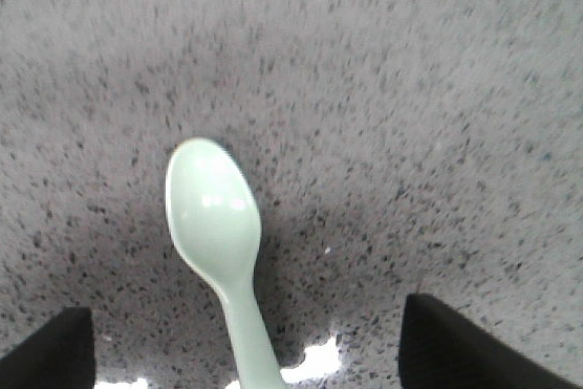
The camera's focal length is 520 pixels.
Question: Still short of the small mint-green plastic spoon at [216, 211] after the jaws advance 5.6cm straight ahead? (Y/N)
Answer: Y

